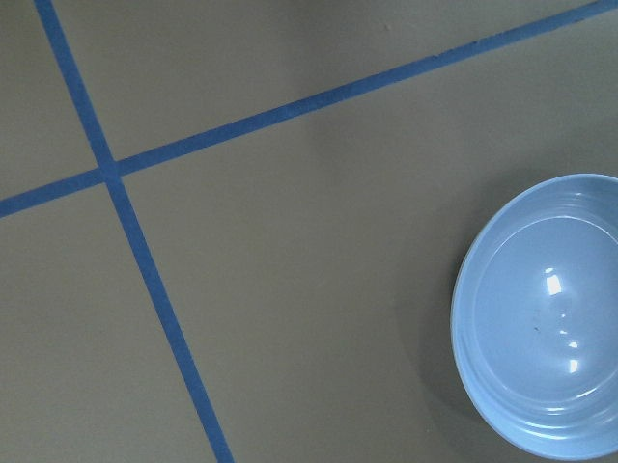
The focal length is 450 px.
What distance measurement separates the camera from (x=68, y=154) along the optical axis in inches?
10.89

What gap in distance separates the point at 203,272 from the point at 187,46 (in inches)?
5.72

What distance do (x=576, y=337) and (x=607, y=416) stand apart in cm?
6.0

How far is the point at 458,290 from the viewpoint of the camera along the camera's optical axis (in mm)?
306

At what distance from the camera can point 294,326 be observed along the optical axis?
0.995 feet

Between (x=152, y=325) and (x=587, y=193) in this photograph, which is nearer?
(x=152, y=325)

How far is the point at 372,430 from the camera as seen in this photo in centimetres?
31.5

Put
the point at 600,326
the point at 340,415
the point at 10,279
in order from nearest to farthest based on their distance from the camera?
the point at 10,279 < the point at 340,415 < the point at 600,326

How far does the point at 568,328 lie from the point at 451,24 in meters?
0.238

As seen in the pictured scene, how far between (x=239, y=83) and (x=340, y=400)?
22.4 centimetres

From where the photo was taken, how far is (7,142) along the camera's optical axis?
27.1cm

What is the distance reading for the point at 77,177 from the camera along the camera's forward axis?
0.278 m

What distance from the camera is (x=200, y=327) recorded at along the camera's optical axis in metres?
0.293

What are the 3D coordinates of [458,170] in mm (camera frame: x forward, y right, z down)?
(320, 106, -46)

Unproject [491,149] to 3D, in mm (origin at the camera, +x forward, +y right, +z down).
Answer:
(324, 131, -61)

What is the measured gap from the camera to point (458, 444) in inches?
12.84

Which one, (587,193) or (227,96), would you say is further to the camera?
(587,193)
